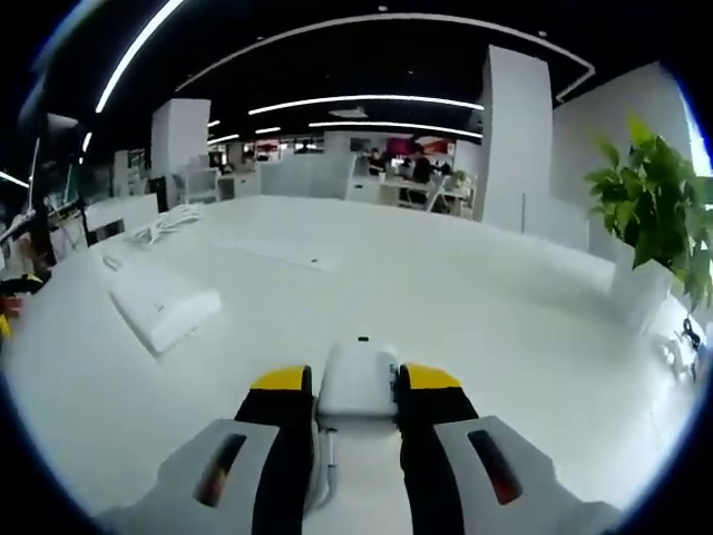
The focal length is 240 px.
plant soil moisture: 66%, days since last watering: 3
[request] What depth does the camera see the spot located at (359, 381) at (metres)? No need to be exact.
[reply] 0.1 meters
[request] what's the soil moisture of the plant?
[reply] 66%
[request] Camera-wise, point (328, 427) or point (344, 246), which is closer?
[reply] Point (328, 427)
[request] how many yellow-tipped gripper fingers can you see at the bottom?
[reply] there are two yellow-tipped fingers.
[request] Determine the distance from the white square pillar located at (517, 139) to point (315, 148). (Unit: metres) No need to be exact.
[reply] 4.0 meters
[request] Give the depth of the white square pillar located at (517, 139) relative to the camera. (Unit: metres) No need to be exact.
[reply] 1.8 meters
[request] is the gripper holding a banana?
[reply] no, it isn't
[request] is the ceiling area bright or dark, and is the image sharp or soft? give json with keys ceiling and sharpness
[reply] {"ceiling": "dark", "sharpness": "soft"}
